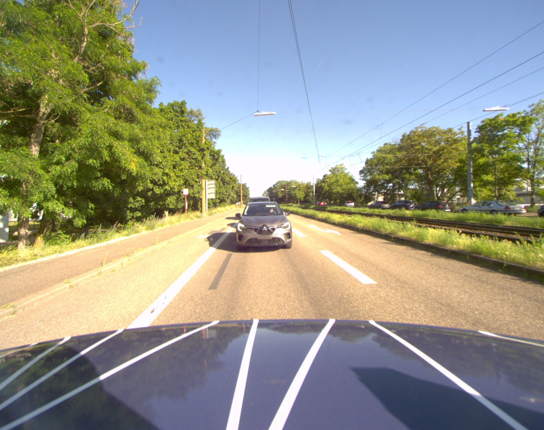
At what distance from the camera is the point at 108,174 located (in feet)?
30.2

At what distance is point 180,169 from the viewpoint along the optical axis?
14820 mm

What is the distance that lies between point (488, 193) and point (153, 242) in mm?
46486

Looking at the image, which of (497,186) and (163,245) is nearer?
(163,245)

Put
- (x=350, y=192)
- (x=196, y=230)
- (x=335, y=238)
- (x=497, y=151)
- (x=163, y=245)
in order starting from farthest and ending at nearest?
(x=350, y=192) > (x=497, y=151) > (x=196, y=230) > (x=335, y=238) > (x=163, y=245)

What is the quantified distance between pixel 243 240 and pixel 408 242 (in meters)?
5.61

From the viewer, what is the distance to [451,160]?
37.9 m

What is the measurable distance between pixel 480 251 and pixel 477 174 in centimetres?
3485

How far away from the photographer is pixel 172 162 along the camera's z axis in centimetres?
1419

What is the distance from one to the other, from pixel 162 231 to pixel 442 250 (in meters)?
13.2

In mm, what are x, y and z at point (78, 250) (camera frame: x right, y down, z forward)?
(-6991, 1266, 7690)

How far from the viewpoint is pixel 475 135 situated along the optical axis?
2811cm

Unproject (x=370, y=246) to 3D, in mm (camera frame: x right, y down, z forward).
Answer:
(3411, 1106, 8244)

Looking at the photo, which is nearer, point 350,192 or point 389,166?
point 389,166

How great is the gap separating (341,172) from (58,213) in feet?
240

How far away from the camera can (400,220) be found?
17221 mm

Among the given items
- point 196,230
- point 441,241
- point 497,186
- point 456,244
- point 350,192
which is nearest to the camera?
point 441,241

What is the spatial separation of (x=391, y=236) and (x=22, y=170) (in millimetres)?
12372

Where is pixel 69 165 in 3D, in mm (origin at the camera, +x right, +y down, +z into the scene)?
(-6846, -1665, 7069)

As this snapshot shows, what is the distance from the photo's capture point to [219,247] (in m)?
8.68

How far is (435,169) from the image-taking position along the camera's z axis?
35375 millimetres

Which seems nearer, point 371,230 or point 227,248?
point 227,248

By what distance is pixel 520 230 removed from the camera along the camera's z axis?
11.8m
